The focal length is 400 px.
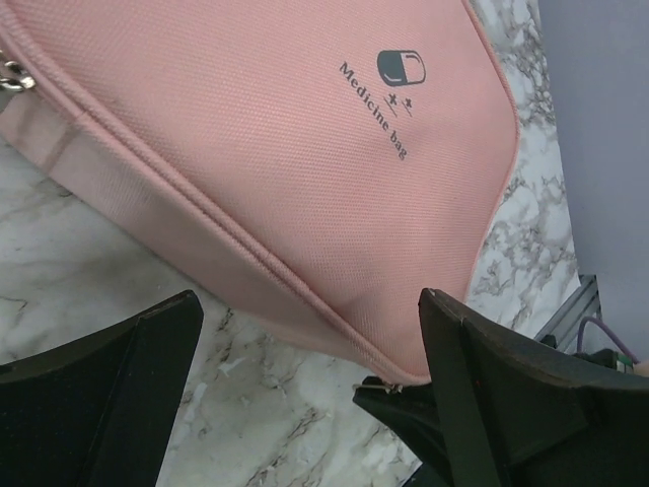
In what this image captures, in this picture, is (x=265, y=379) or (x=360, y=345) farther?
(x=265, y=379)

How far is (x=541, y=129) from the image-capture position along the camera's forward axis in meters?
0.578

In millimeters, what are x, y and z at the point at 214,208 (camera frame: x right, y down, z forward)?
(-38, -14, 134)

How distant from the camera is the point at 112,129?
0.117 metres

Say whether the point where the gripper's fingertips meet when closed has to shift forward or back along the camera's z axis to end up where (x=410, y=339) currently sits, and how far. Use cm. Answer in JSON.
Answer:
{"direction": "forward", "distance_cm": 4.7}

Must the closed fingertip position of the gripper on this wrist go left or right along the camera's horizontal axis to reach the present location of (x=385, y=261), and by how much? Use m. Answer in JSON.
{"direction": "right", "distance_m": 0.033}

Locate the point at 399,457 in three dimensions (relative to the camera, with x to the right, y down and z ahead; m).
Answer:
(0.061, 0.180, 0.341)

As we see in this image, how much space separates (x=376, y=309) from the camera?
0.180 meters

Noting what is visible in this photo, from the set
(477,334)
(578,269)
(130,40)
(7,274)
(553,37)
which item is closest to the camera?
(477,334)

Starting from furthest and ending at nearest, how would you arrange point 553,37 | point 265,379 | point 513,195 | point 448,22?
point 553,37, point 513,195, point 265,379, point 448,22

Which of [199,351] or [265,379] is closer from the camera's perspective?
[199,351]

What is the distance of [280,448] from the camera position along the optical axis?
262 mm

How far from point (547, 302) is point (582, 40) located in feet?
1.298

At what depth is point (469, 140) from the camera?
0.229 meters

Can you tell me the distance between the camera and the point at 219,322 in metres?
0.237

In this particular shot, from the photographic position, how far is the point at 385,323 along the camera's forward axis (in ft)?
0.606

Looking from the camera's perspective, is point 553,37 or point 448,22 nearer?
point 448,22

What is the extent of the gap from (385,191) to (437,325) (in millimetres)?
74

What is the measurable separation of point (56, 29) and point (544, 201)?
0.607 m

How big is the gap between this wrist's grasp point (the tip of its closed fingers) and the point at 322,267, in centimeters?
1.6

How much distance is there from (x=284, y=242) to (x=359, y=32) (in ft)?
0.327

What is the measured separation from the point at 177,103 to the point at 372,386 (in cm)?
17.7

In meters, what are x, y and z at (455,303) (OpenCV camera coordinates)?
(0.040, 0.017, 0.124)

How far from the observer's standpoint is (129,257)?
0.206 meters

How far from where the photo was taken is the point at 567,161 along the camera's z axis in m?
0.646

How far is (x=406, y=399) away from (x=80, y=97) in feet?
0.636

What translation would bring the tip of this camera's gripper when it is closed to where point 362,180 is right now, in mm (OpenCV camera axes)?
(22, -48, 22)
